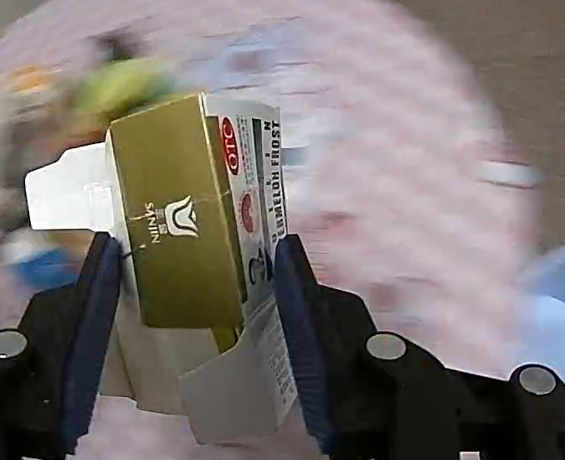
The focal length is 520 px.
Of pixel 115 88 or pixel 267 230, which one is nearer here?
pixel 267 230

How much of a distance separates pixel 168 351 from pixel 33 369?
44 millimetres

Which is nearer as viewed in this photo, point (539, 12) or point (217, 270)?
point (217, 270)

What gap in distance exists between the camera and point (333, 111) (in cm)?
33.6

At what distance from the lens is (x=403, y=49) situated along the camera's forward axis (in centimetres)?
33.6

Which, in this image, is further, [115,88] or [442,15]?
[442,15]

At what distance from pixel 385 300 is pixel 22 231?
24.7 cm

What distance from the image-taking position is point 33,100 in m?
0.355

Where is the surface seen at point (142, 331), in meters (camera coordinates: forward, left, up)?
(0.117, 0.032, -0.025)

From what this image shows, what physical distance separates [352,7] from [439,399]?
340mm

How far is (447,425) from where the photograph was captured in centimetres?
6.9

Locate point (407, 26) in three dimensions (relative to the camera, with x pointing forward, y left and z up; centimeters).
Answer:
(34.1, -9.3, 14.0)

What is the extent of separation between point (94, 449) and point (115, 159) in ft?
0.876

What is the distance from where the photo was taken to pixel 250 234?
0.111 m

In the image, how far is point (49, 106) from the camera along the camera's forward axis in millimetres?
351

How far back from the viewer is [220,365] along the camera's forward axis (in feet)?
0.376

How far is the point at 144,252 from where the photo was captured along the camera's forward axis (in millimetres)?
110
